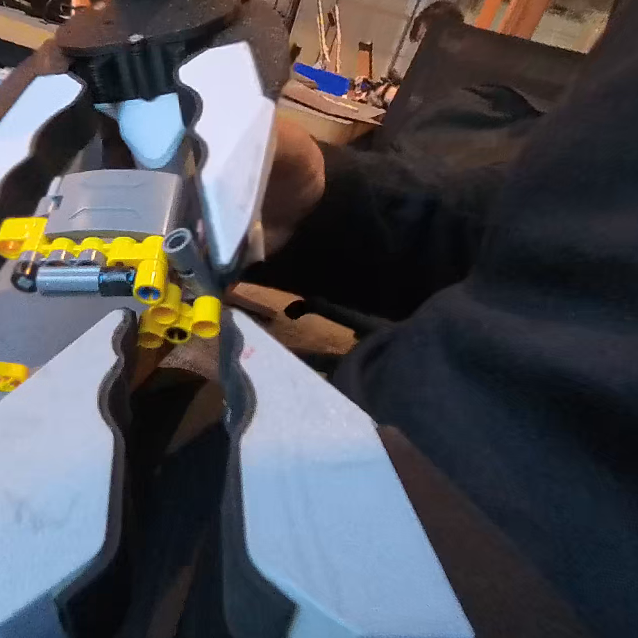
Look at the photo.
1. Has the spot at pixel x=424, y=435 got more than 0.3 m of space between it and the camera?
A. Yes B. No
B
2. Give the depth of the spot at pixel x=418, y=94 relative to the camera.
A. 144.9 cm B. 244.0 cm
A
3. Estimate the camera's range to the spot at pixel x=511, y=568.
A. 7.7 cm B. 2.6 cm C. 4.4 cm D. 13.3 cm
A
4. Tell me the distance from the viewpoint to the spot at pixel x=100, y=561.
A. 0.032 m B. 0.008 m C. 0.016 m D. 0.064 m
D
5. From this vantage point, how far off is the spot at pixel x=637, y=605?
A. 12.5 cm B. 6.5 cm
A
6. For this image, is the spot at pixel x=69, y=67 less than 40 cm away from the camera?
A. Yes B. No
A
